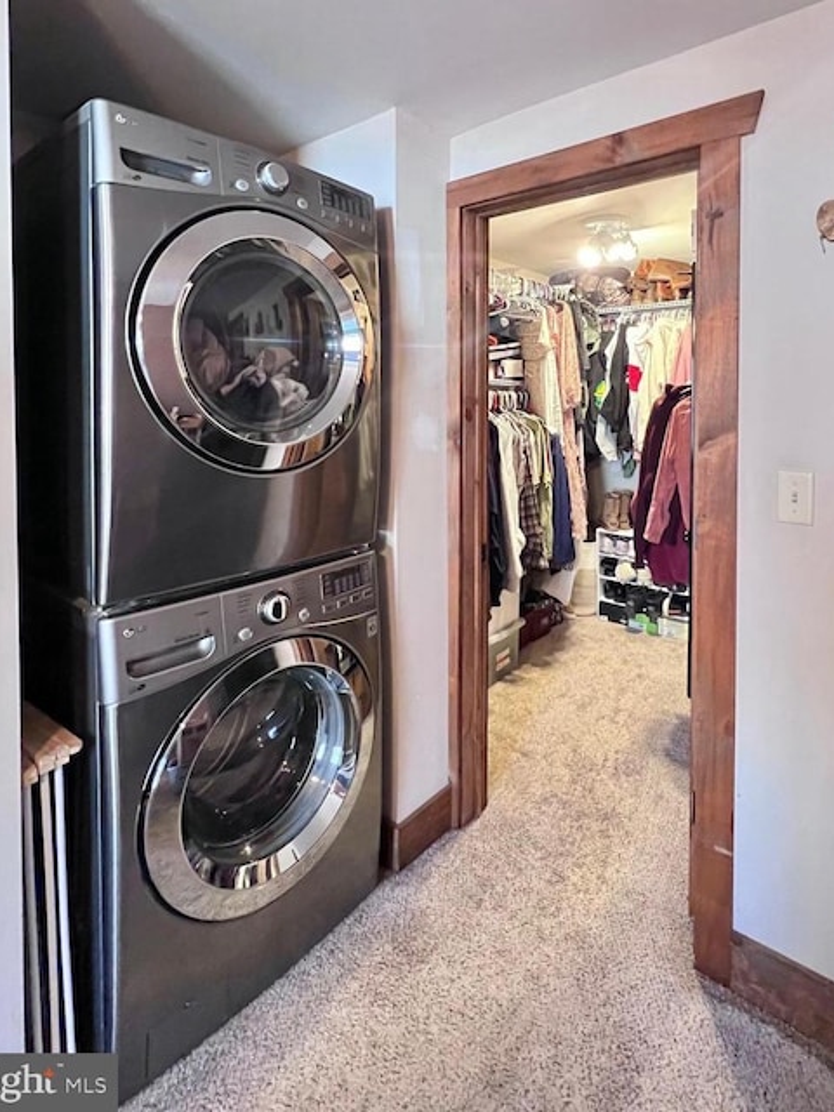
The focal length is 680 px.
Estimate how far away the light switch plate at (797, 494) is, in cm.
137.8
